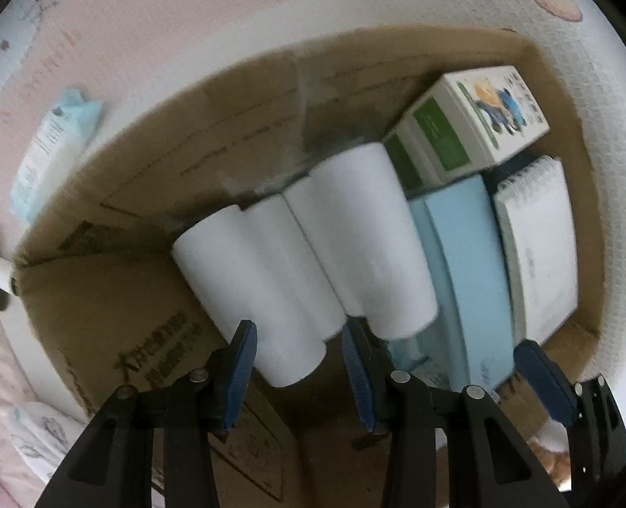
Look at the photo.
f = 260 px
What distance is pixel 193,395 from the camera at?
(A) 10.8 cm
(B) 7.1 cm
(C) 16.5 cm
B
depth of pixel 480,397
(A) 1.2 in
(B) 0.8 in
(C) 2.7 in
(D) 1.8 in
C
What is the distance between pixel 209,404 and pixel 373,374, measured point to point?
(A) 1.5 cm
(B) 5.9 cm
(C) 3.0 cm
B
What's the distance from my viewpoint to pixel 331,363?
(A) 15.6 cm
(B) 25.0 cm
B
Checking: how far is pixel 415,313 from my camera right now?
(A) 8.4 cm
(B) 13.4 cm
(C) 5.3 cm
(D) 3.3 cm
B
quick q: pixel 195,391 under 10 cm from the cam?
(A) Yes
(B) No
A
